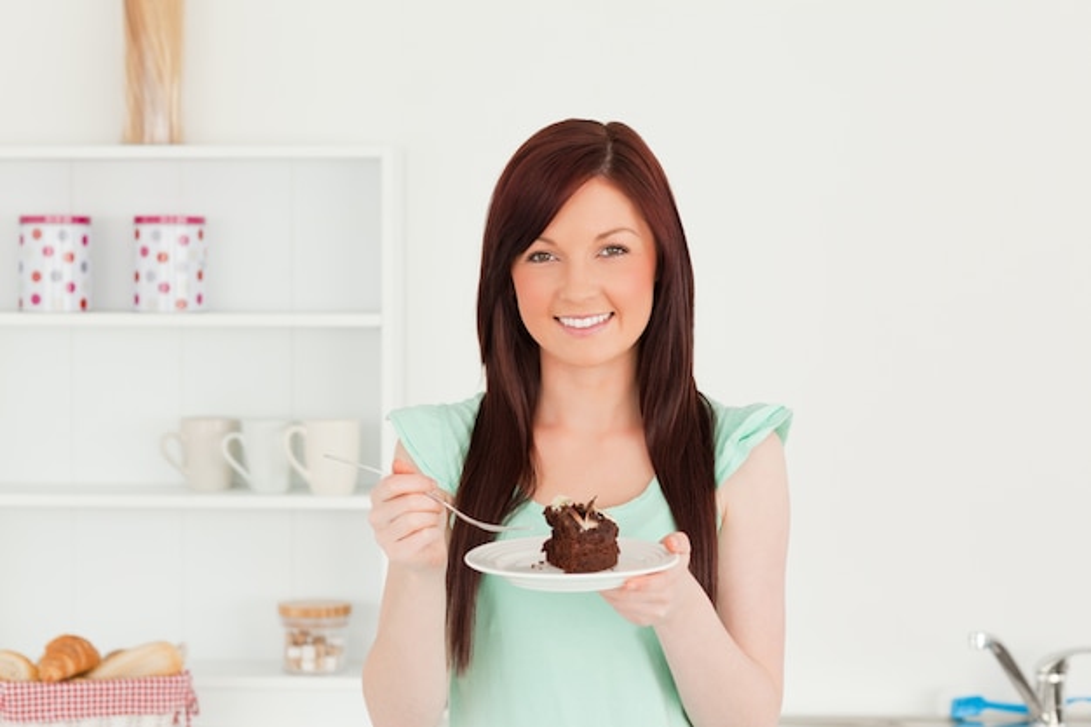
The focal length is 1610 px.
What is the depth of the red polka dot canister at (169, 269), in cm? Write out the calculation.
Edge pixels: (169, 214), (169, 311)
Actual span ~ 14.6 cm
Span in the image = 311 - 214 = 97 px
Depth = focal length * actual span / span in the image = 1610 * 14.6 / 97 = 242.3 cm
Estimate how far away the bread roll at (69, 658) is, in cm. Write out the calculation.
Edge pixels: (39, 658), (101, 658)
Actual span ~ 8.8 cm
Span in the image = 101 - 39 = 62 px
Depth = focal length * actual span / span in the image = 1610 * 8.8 / 62 = 228.5 cm
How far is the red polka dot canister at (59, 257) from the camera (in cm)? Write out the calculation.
Edge pixels: (54, 214), (54, 311)
Actual span ~ 14.6 cm
Span in the image = 311 - 214 = 97 px
Depth = focal length * actual span / span in the image = 1610 * 14.6 / 97 = 242.3 cm
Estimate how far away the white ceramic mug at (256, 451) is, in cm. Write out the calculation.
Edge pixels: (257, 418), (257, 492)
Actual span ~ 11.1 cm
Span in the image = 492 - 418 = 74 px
Depth = focal length * actual span / span in the image = 1610 * 11.1 / 74 = 241.5 cm
